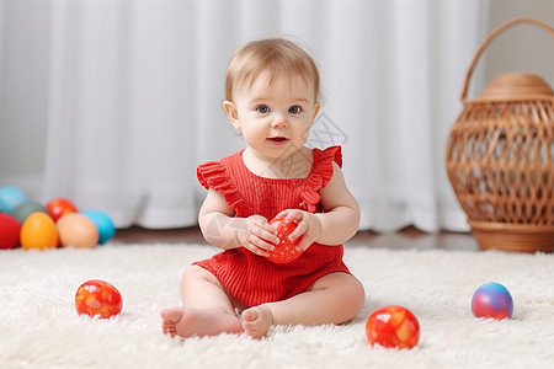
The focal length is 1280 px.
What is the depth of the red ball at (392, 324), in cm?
152.0
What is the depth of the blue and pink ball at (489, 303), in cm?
170.0
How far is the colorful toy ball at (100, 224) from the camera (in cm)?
250.7
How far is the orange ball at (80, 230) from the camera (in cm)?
240.3
